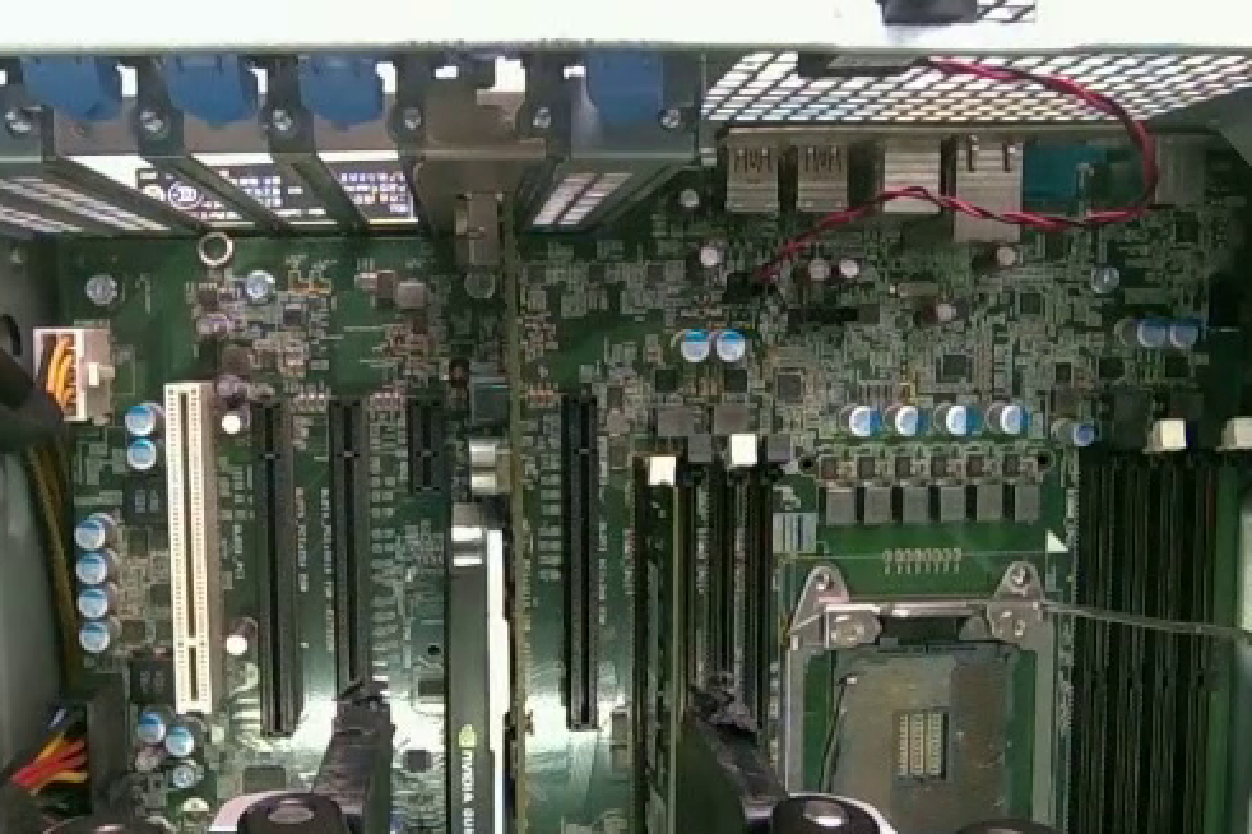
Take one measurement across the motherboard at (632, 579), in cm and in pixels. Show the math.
Physical size ≈ 27.5 cm
Edge pixels: (82, 615), (1094, 550)
Size in pixels = sqrt((1094 - 82)^2 + (615 - 550)^2) = 1014 px
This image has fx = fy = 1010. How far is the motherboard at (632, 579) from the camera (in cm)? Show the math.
Distance from the camera = focal length * physical size / size in pixels = 1010 * 27.5 / 1014 = 27.4 cm
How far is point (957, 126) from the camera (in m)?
0.23
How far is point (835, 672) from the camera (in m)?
0.28
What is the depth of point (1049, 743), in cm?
28.0
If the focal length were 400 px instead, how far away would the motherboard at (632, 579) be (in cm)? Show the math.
Distance from the camera = focal length * physical size / size in pixels = 400 * 27.5 / 1014 = 10.8 cm
